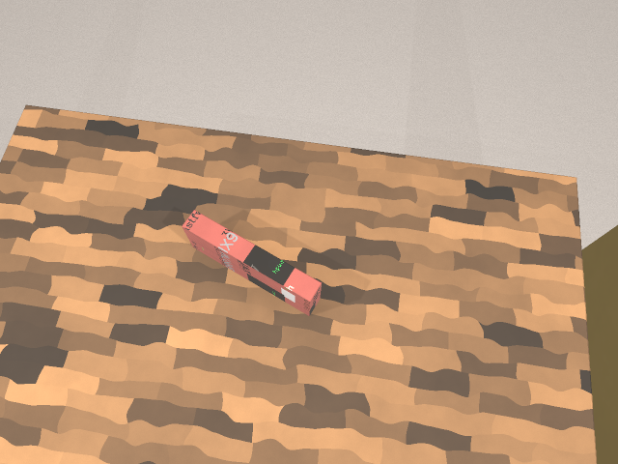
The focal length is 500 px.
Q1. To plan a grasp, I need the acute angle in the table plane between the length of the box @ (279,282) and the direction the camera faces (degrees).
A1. approx. 61 deg

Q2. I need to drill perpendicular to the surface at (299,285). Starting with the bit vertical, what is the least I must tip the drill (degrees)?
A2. approx. 0 deg

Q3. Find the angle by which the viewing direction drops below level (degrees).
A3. approx. 67 deg

